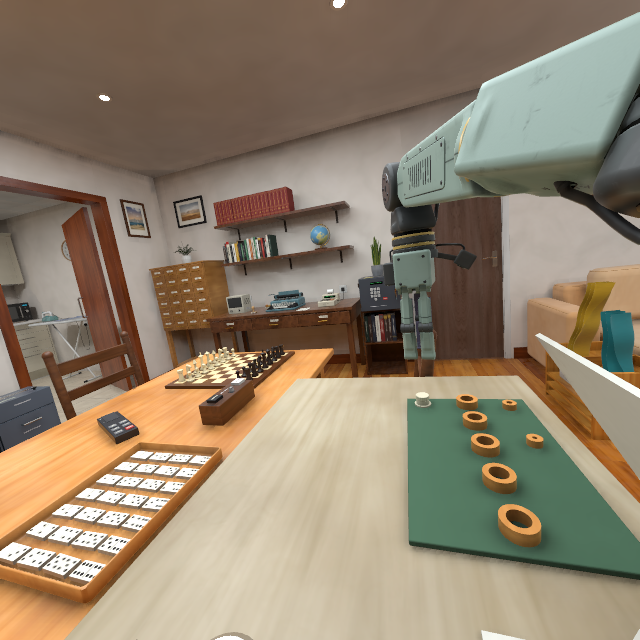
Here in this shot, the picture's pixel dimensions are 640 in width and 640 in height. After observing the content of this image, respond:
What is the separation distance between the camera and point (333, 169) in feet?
9.950

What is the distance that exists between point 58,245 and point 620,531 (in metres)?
5.948

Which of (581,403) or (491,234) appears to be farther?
(491,234)

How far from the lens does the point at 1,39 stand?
151.2 centimetres

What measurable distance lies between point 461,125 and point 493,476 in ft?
1.432

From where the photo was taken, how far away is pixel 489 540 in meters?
0.322

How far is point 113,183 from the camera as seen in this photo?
3138 mm

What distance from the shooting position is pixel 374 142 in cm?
287.6

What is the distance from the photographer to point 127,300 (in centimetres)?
318.2

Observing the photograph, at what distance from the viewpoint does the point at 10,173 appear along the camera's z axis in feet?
7.587

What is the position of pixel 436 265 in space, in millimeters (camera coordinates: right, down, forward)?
(1184, -554, 2960)

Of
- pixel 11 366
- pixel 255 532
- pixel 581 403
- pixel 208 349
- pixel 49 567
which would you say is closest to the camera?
pixel 255 532

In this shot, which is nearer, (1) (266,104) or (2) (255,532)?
(2) (255,532)

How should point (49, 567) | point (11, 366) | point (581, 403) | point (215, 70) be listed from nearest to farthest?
point (49, 567) < point (581, 403) < point (215, 70) < point (11, 366)

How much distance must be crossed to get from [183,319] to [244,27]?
2.715 m

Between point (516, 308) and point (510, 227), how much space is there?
0.770 meters

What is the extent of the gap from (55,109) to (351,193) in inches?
95.95

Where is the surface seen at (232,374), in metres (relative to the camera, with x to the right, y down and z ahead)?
(-0.353, 0.220, 1.175)

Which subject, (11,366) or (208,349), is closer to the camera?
(11,366)

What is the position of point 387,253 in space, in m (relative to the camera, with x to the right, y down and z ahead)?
(0.708, -0.697, 3.053)

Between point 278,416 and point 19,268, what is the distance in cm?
615.2

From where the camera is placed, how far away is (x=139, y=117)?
2343 millimetres

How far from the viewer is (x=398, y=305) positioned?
2728 mm
